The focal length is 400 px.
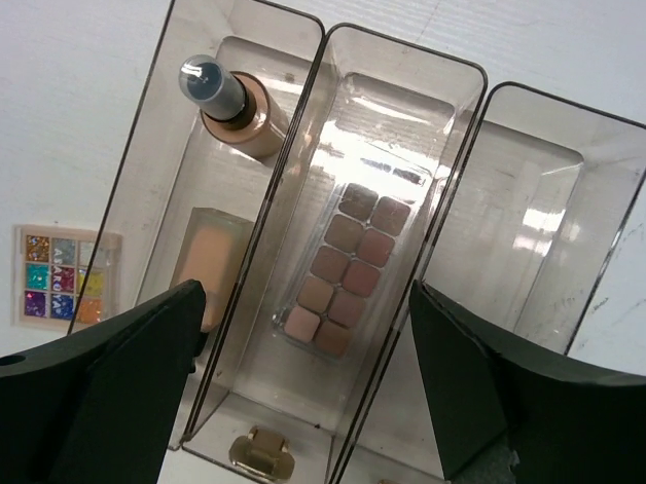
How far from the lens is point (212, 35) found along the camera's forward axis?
0.244 metres

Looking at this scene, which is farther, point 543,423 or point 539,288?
point 539,288

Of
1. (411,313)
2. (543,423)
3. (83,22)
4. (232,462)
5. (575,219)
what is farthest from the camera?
(83,22)

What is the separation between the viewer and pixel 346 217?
25.1cm

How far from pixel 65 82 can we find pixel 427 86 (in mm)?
236

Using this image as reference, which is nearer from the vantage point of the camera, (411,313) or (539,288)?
(411,313)

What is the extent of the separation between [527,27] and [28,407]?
0.932 feet

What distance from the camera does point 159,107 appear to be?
22.0 cm

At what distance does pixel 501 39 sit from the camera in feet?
0.778

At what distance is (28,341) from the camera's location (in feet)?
0.925

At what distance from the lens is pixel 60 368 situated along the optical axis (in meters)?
0.070

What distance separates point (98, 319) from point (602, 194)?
0.317 m

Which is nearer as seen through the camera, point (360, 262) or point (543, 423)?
point (543, 423)

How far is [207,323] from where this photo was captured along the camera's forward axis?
0.765 feet

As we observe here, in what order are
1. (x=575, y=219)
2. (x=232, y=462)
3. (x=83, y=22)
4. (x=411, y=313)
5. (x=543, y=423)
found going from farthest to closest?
(x=83, y=22)
(x=575, y=219)
(x=232, y=462)
(x=411, y=313)
(x=543, y=423)

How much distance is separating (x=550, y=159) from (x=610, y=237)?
7.1cm

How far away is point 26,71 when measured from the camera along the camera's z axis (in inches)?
10.63

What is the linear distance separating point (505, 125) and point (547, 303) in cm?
11.0

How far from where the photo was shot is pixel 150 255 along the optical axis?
26.7 centimetres

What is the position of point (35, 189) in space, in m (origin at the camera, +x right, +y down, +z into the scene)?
(-0.198, -0.036, 0.274)

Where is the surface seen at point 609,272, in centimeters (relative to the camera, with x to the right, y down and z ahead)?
(17.2, 1.9, 23.9)

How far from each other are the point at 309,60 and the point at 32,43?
0.616 ft

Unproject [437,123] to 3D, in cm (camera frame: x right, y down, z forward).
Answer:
(6.9, -7.1, 24.3)
